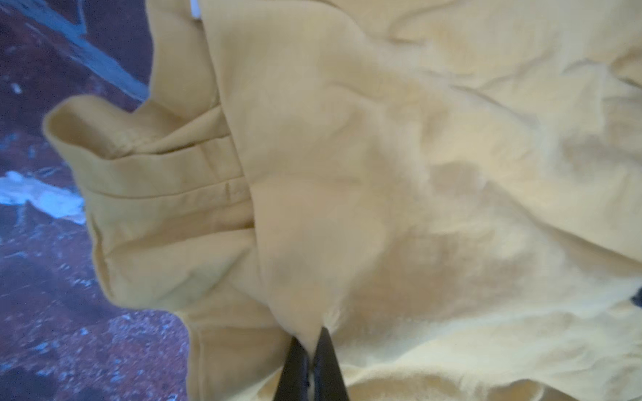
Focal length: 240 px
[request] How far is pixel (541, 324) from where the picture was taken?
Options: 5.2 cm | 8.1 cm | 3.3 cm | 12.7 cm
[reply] 12.7 cm
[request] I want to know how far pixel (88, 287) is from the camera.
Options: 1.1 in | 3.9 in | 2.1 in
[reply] 3.9 in
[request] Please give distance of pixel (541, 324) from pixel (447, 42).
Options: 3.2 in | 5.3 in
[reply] 5.3 in
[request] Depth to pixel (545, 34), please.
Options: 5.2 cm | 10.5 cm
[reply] 10.5 cm
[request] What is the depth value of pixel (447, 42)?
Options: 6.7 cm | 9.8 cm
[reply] 9.8 cm
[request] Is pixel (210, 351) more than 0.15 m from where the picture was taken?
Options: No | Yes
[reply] No
